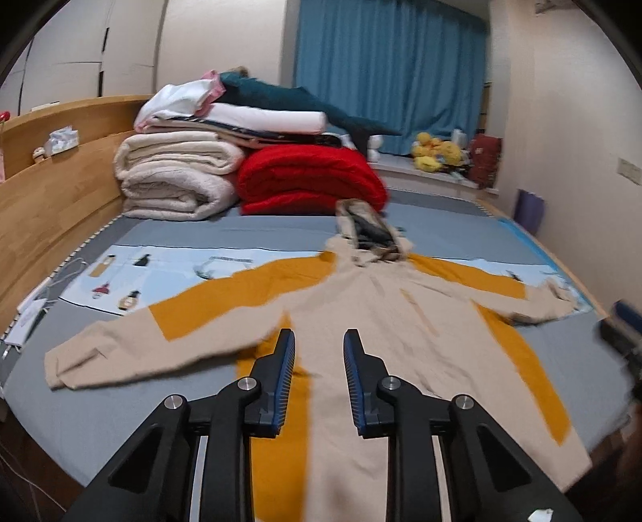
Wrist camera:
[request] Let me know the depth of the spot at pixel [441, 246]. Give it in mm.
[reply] About 787 mm
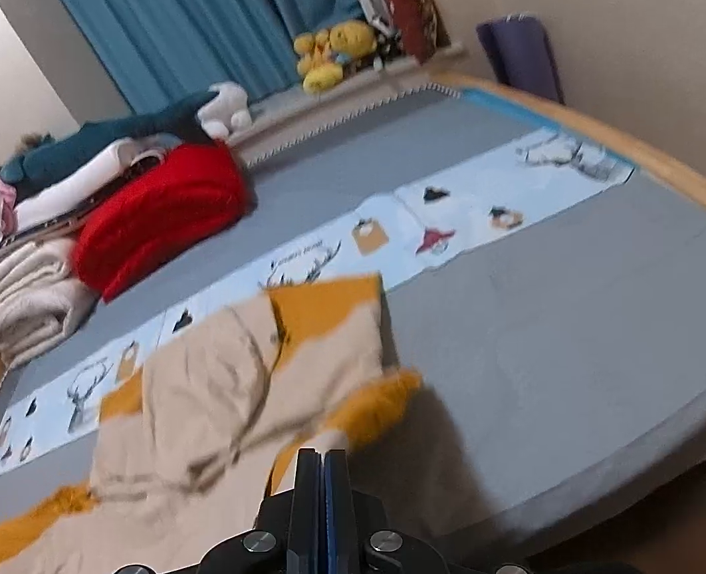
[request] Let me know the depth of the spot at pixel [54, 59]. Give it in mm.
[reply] About 1234 mm
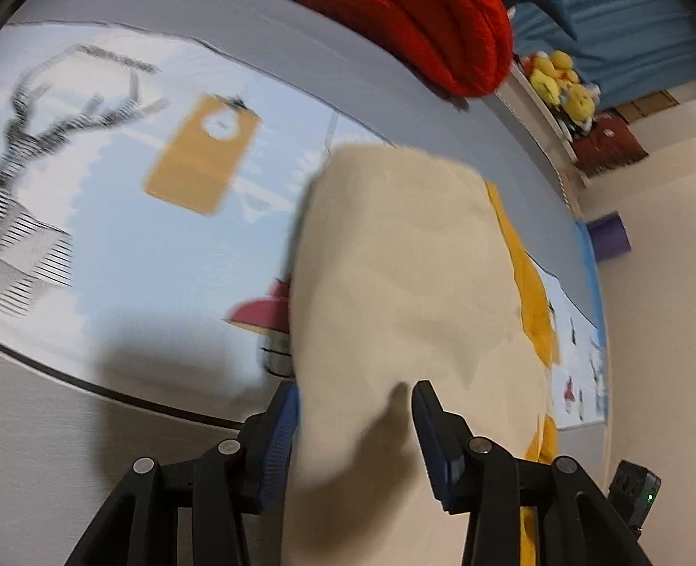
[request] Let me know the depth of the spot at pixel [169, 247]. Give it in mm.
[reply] About 157 mm
